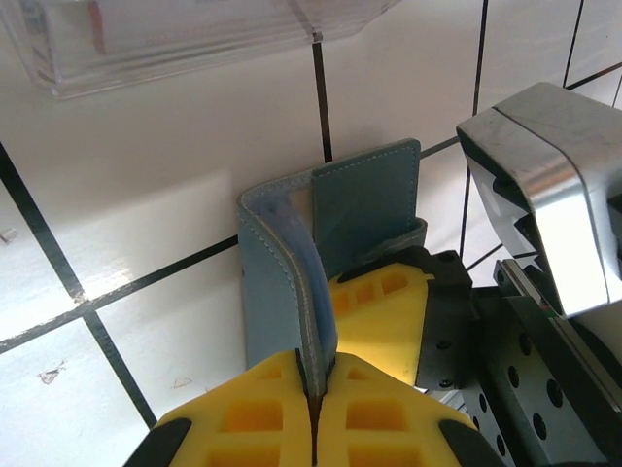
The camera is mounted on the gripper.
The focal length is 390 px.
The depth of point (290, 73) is 13.2 centimeters.
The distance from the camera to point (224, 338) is 15.8 centimeters.
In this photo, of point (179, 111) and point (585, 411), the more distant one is point (179, 111).
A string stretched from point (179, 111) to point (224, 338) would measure 9.1 centimeters.
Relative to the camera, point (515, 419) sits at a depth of 12.5 centimeters.
